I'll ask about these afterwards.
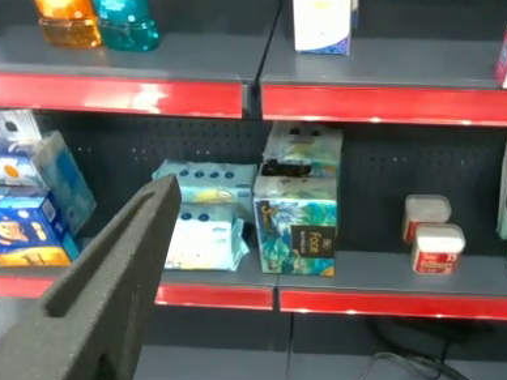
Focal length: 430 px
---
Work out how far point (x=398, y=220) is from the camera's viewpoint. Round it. 34 inches
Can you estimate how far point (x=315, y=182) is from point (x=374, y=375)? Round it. 23 inches
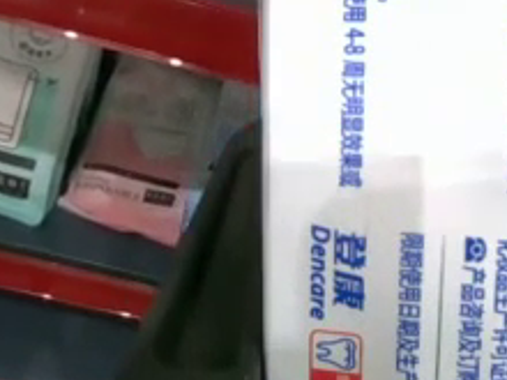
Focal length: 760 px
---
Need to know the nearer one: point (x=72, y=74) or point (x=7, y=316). point (x=72, y=74)
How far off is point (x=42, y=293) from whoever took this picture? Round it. 30 inches
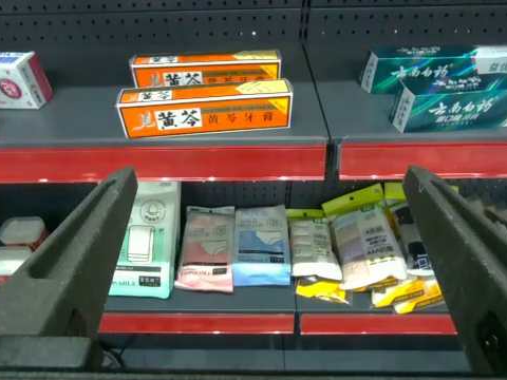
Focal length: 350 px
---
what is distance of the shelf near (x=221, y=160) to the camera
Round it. 15 inches
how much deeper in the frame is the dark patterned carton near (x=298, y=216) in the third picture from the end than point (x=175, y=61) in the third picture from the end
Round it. 5 inches
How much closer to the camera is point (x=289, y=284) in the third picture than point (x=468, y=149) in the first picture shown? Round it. 5 inches
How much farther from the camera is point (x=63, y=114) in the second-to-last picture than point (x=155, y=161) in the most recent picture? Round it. 13 inches
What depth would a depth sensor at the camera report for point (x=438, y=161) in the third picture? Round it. 15 inches
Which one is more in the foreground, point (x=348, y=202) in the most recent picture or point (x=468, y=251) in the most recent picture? point (x=468, y=251) in the most recent picture
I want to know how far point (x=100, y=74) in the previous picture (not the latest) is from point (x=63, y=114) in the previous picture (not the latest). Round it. 4 inches
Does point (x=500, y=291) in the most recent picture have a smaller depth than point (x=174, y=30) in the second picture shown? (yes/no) yes
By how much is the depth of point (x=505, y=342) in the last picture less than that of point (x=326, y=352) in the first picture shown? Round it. 37 inches
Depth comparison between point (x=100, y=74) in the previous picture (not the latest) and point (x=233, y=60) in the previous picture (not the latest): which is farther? point (x=100, y=74) in the previous picture (not the latest)
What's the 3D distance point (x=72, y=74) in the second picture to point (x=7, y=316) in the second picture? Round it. 19 inches
